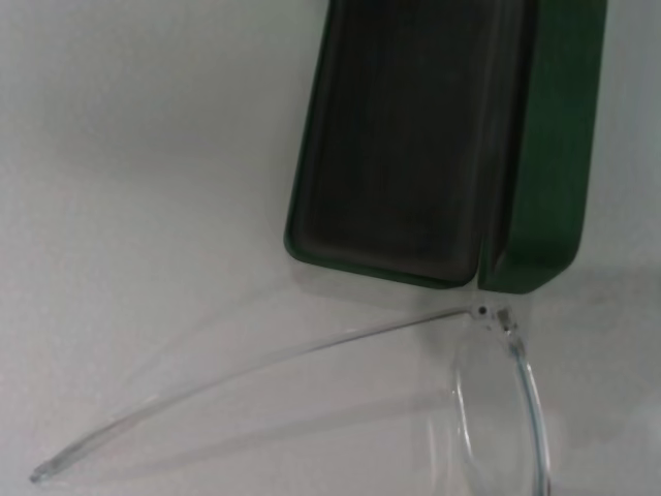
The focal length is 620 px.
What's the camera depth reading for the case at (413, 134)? I'd say 21.5 centimeters.
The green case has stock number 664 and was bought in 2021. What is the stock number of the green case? The green case's stock number is 664.
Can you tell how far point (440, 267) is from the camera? Roughly 21.0 centimeters from the viewpoint.
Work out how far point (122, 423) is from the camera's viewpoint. Looks like 20.4 centimeters.
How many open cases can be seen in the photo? There is one open case.
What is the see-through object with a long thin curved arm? A pair of clear-framed glasses.
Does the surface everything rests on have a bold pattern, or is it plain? The surface is plain, with no bold pattern.
